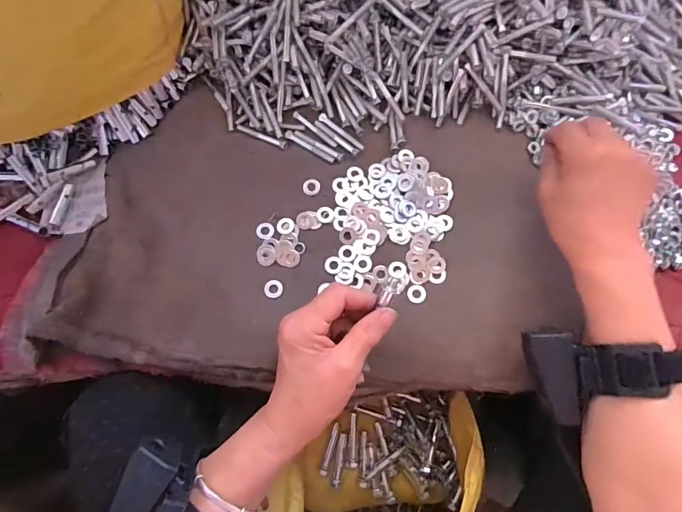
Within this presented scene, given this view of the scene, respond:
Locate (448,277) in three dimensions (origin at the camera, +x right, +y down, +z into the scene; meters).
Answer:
(0.099, 0.020, 0.383)

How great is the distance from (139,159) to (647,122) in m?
0.520

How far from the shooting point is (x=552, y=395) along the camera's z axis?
1.018 feet

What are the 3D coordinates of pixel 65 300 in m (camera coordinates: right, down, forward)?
(-0.240, 0.039, 0.359)

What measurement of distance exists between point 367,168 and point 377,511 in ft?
1.598

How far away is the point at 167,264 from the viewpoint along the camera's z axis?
386 millimetres

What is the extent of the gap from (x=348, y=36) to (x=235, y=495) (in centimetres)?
41.0

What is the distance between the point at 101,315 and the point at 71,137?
18.5cm

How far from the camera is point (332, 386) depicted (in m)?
0.287

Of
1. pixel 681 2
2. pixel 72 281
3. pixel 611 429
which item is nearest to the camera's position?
pixel 611 429

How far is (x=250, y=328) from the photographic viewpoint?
0.362 m

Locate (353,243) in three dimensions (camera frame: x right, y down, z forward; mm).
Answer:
(12, -12, 392)

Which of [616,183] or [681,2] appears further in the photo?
[681,2]

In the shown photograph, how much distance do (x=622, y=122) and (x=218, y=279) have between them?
417 mm

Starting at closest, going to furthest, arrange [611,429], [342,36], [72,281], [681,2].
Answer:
[611,429] → [72,281] → [342,36] → [681,2]

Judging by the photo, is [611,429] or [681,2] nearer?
[611,429]

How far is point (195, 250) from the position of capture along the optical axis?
387 millimetres

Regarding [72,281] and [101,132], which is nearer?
[72,281]

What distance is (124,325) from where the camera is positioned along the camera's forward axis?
1.196 feet

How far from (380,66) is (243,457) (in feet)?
1.226

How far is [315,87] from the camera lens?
1.382 ft

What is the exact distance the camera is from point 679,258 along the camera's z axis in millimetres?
382

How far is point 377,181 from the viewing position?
40.9 centimetres
